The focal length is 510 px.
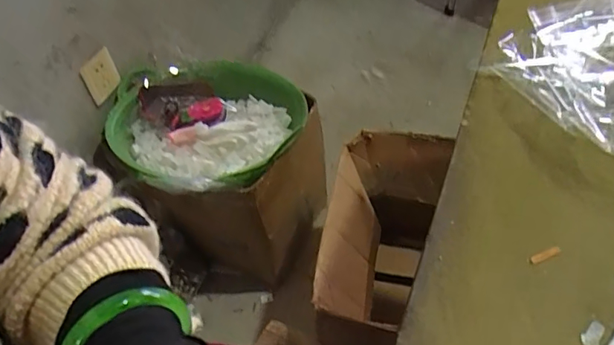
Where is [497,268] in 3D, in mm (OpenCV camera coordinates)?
(120, 61, 322)

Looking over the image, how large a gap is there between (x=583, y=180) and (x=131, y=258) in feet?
1.026

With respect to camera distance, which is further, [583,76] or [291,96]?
[291,96]

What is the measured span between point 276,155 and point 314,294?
0.281 m

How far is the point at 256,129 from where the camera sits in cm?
102.7

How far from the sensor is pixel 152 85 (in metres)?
1.136

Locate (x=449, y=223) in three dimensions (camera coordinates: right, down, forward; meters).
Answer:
(0.097, 0.035, 0.348)

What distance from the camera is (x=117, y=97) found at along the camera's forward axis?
3.530 feet

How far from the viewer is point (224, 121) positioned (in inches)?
41.47

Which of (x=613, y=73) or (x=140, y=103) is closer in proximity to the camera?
(x=613, y=73)

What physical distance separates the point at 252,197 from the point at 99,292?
64.1 centimetres

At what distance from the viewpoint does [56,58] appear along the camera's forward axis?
95.6 centimetres

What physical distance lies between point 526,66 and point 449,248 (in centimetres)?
19.9

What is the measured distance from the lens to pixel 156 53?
44.54 inches

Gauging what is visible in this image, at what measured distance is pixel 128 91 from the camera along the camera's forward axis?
42.60 inches

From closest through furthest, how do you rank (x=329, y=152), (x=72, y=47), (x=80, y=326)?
(x=80, y=326) → (x=72, y=47) → (x=329, y=152)

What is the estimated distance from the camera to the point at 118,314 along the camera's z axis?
266 mm

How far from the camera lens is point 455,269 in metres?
0.325

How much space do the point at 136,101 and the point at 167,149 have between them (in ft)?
0.454

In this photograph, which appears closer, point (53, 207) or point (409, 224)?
point (53, 207)

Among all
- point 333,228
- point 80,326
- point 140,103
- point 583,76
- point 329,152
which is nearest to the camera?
point 80,326

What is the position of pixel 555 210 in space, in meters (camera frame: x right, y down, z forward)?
(0.170, 0.026, 0.349)

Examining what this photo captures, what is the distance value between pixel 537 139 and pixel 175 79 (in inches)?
36.36
